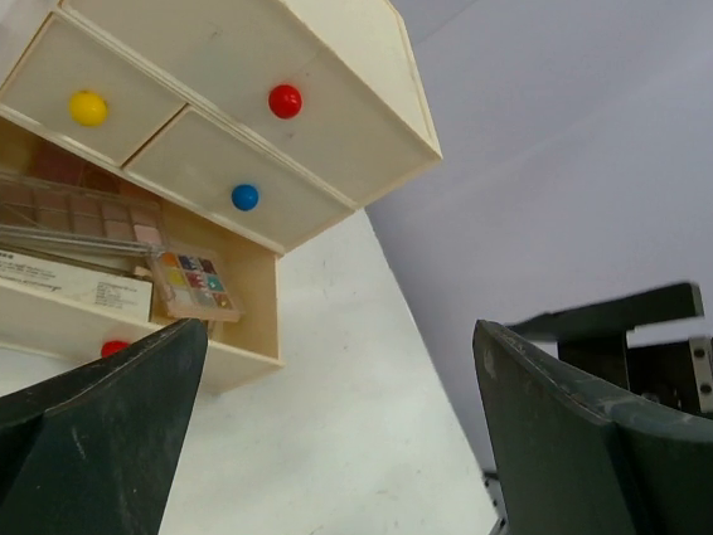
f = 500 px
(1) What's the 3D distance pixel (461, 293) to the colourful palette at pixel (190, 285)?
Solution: ~48.6 cm.
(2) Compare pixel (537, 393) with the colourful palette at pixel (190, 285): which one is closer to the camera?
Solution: Pixel (537, 393).
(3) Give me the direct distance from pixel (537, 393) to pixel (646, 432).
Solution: ~3.2 cm.
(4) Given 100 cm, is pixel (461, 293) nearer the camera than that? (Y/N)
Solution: Y.
